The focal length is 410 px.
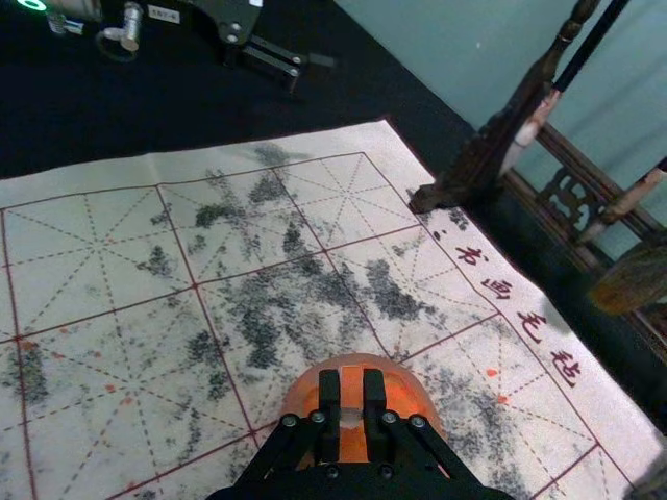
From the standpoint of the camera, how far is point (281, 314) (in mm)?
270

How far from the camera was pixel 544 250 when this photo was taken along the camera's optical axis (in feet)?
1.198

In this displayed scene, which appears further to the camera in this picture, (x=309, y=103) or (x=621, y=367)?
(x=309, y=103)

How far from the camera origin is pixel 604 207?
26.2cm

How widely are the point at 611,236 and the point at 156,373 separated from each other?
1.210ft

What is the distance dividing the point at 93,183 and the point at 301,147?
17.8 cm

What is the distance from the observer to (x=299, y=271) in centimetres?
29.5

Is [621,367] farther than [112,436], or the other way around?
[621,367]

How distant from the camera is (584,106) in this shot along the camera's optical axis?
1.230 feet

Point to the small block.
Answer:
(351, 386)

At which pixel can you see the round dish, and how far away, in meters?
(419, 398), 0.232 meters

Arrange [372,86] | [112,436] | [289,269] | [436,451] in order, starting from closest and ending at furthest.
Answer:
1. [436,451]
2. [112,436]
3. [289,269]
4. [372,86]

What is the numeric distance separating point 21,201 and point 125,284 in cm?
10.1

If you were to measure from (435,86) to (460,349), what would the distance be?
364 mm

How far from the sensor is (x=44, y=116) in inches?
13.16

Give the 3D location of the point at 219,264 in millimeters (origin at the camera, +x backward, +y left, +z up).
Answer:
(-284, 77, -10)

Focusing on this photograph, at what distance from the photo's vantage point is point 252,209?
0.323 m

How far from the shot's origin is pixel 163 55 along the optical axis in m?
0.433

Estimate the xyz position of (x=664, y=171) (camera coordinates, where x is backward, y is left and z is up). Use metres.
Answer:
(-0.224, -0.184, 0.043)
